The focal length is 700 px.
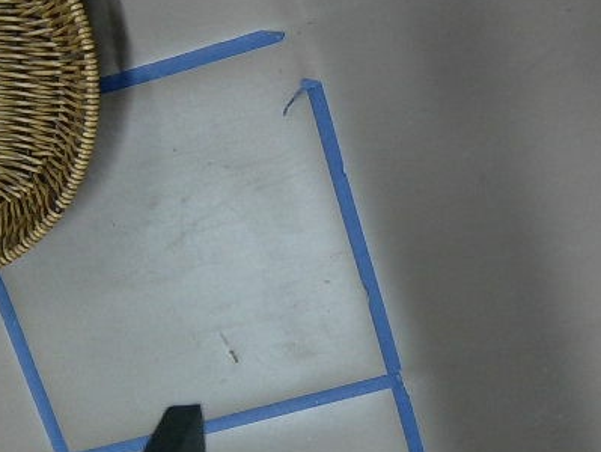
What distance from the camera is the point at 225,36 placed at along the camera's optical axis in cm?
41.8

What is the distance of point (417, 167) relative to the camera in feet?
1.398

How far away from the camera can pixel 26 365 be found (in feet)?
1.557

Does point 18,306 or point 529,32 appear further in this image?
point 18,306

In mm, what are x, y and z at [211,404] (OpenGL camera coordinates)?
(-58, -118, -471)

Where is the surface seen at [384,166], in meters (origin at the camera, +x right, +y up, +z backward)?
(0.052, 0.037, -0.428)

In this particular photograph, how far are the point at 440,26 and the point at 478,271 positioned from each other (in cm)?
15.4

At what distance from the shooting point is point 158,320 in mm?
461

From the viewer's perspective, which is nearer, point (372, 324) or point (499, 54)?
point (499, 54)

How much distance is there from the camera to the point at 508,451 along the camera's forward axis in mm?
463

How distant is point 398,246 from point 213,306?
0.410 feet

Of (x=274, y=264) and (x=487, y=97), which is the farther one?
(x=274, y=264)

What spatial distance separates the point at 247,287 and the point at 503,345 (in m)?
0.169

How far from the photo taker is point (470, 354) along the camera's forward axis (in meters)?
0.450

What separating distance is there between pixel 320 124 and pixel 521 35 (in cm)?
13.2

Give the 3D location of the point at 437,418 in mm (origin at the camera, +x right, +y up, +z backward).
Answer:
(91, -127, -461)

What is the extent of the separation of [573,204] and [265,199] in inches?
7.53

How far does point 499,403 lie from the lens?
0.456 metres

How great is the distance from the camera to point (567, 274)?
0.434 meters

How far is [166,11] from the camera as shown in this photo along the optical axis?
41.7cm

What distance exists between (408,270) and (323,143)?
9.7 centimetres
